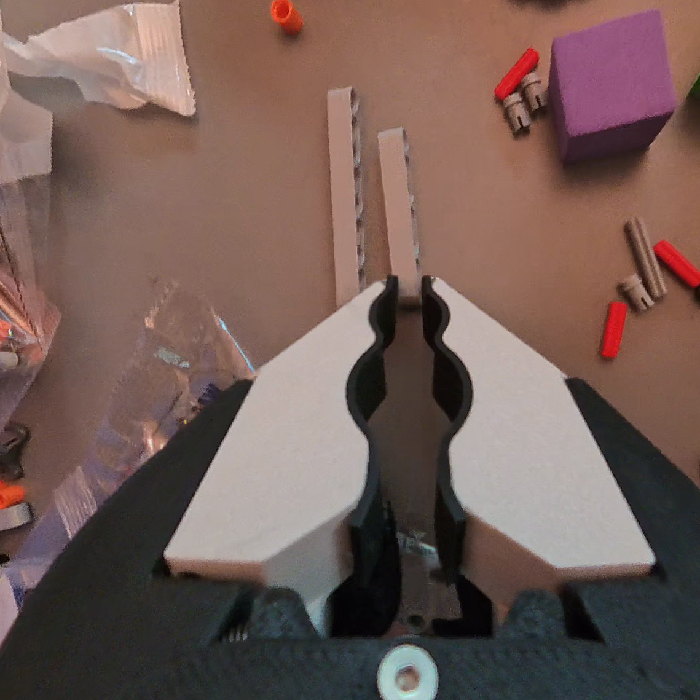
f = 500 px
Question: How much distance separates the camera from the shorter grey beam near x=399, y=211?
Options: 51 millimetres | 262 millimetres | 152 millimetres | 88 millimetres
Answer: 152 millimetres

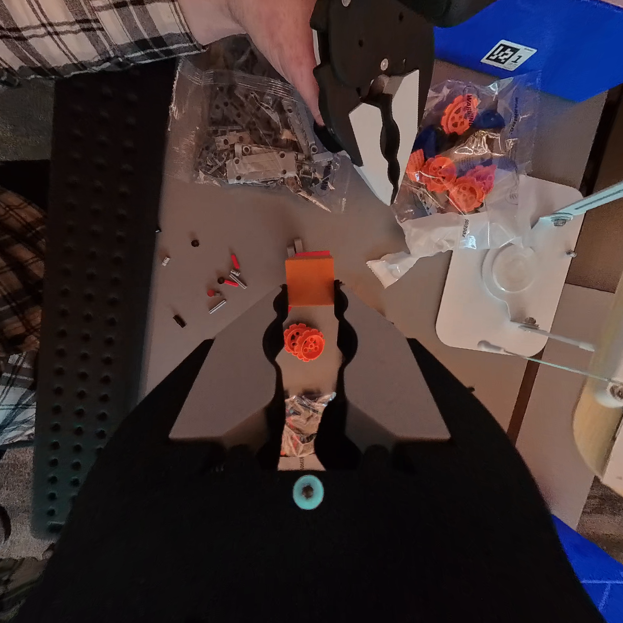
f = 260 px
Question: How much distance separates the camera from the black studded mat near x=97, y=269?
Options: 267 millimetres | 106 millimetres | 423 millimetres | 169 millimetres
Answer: 267 millimetres

